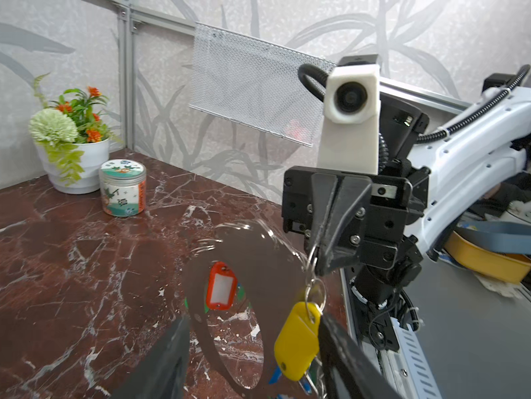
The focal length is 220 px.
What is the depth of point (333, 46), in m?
0.57
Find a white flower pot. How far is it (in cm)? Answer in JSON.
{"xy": [95, 150], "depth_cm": 45.7}
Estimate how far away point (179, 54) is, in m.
0.66
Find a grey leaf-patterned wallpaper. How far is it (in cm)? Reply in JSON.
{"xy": [5, 42], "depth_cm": 42.5}
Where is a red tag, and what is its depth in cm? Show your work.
Pixel: (221, 286)
Edges: (208, 284), (235, 288)
Apparent size = sqrt((235 - 208)^2 + (288 - 284)^2) = 27 px
True size: about 2.0 cm
Distance from the camera = focal length * true size / apparent size = 220 * 2.0 / 27 = 16.3 cm
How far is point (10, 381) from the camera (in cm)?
22.8
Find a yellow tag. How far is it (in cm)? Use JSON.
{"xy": [297, 341], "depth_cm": 12.3}
